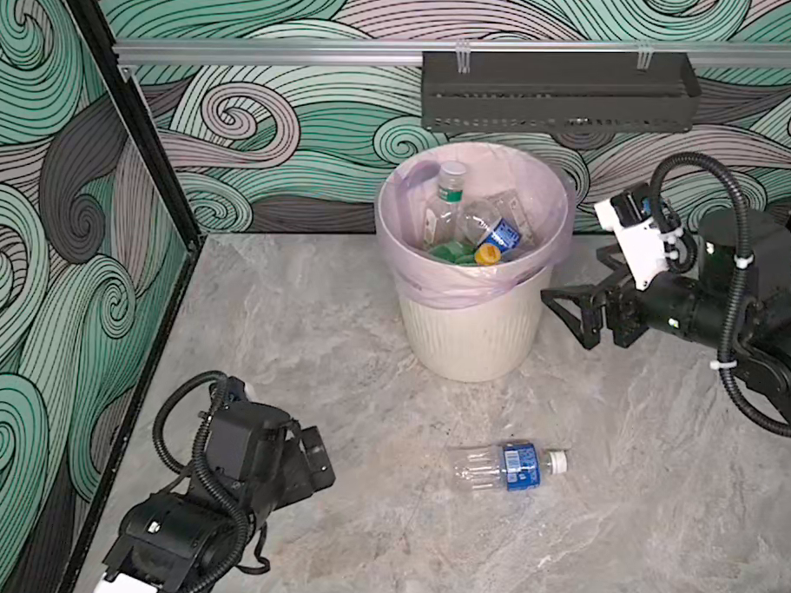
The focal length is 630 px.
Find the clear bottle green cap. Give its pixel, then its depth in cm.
(447, 226), 97.1 cm
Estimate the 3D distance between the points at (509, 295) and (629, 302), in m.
0.262
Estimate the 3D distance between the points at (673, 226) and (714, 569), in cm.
53.1
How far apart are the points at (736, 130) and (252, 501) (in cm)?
97.7
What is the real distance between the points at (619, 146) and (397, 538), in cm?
75.3
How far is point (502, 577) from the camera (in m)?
0.834
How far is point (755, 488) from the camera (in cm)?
91.2
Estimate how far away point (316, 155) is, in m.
1.140
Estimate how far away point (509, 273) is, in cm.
79.6
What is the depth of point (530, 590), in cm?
82.2
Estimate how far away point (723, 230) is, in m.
0.504
